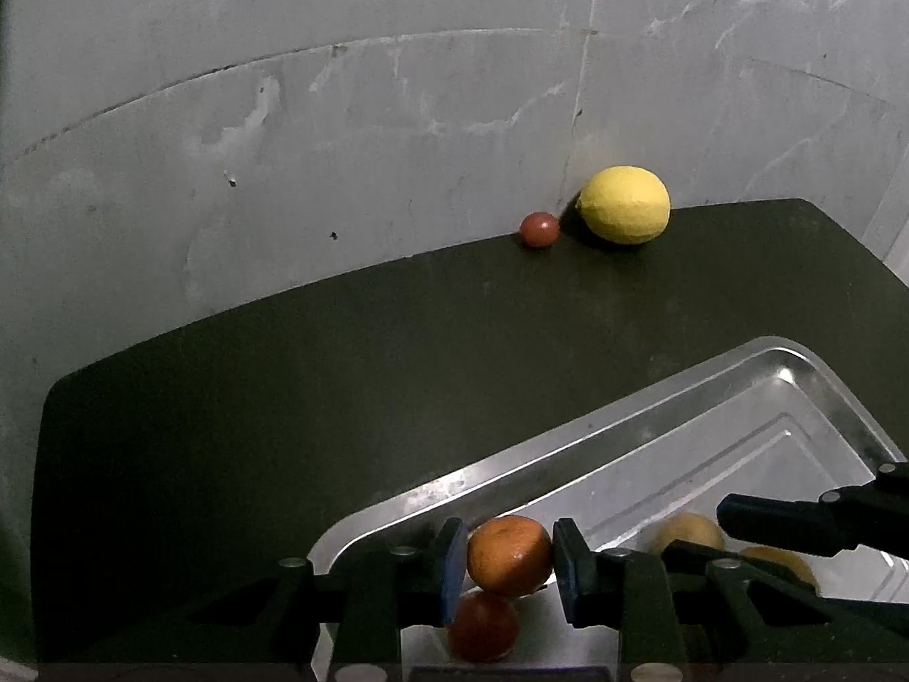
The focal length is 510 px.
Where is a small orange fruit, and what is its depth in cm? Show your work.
Pixel: (509, 552)
Endpoints: (510, 515), (510, 596)
Size in the image = 596 - 515 = 81 px
Physical size ≈ 2.3 cm
Distance = focal length × physical size / size in the image = 510 × 2.3 / 81 = 14.5 cm
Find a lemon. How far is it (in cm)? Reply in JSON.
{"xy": [625, 199], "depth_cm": 27.5}
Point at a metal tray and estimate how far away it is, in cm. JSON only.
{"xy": [760, 418], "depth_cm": 23.4}
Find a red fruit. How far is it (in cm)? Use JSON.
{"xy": [539, 230], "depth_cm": 28.4}
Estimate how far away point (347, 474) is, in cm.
19.6
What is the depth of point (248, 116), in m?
0.185
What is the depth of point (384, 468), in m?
0.199
